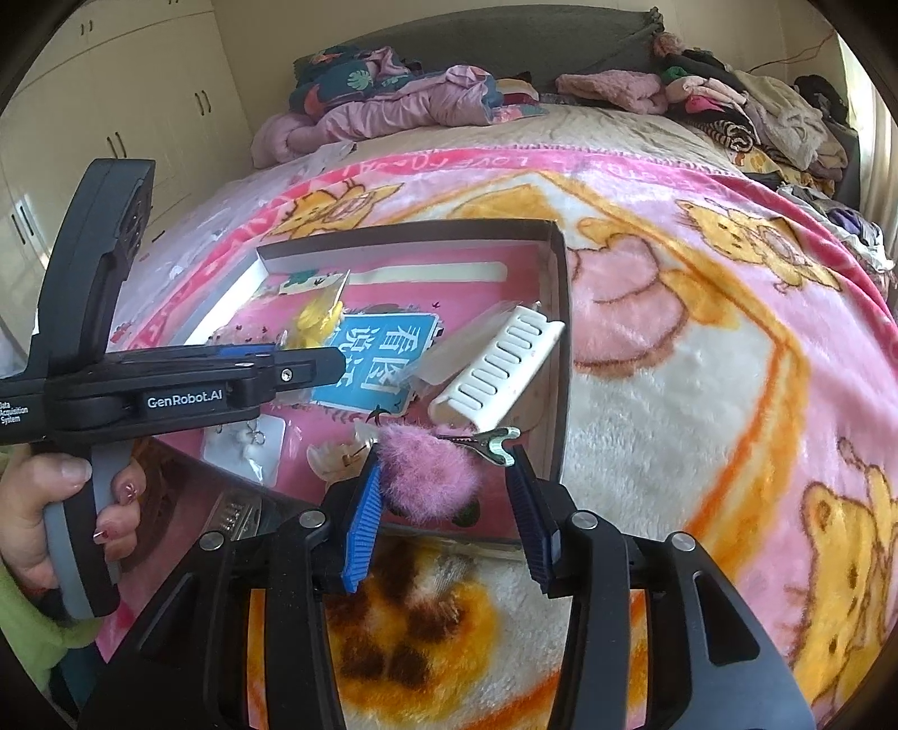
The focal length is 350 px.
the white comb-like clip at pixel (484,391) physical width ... 25mm.
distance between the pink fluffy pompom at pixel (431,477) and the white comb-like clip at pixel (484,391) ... 51mm.
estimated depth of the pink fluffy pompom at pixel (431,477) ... 100mm.
